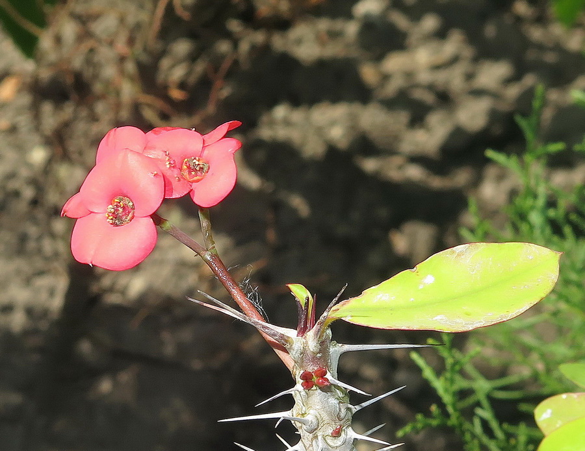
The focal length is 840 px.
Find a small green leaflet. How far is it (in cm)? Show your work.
Position in the image: (457, 289)
Opposite edges: (329, 316), (557, 266)
Apparent size = sqrt((557 - 329)^2 + (316 - 266)^2) = 233 px
Real size ≈ 4.0 cm
Depth = focal length * real size / apparent size = 840 * 4.0 / 233 = 14.4 cm
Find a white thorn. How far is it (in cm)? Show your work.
Position in the image: (375, 347)
Opposite edges: (337, 348), (431, 345)
Apparent size = sqrt((431 - 337)^2 + (348 - 345)^2) = 94 px
Real size ≈ 1.6 cm
Depth = focal length * real size / apparent size = 840 * 1.6 / 94 = 14.3 cm
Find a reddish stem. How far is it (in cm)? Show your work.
Position in the image: (223, 280)
Opposite edges: (155, 213), (292, 366)
Apparent size = sqrt((292 - 155)^2 + (366 - 213)^2) = 205 px
Real size ≈ 3.5 cm
Depth = focal length * real size / apparent size = 840 * 3.5 / 205 = 14.3 cm
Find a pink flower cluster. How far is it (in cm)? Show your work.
Position in the image: (145, 188)
Opposite edges: (71, 243), (239, 122)
Apparent size = sqrt((239 - 71)^2 + (243 - 122)^2) = 207 px
Real size ≈ 3.6 cm
Depth = focal length * real size / apparent size = 840 * 3.6 / 207 = 14.6 cm
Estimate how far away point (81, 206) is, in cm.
14.9
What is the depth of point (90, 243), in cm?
14.4
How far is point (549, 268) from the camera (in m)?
0.145
